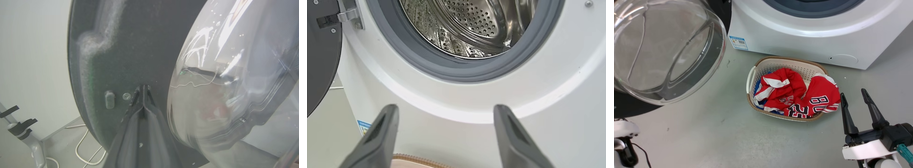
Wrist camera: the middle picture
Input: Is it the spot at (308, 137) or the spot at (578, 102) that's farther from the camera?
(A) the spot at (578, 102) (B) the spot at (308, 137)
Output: B
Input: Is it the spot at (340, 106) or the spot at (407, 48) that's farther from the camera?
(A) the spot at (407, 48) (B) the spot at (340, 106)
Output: B
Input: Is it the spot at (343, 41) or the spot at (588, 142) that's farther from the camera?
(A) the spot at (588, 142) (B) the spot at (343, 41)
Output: B
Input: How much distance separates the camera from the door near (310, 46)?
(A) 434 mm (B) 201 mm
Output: A
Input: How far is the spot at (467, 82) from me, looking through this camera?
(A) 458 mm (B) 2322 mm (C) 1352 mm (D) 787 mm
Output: A
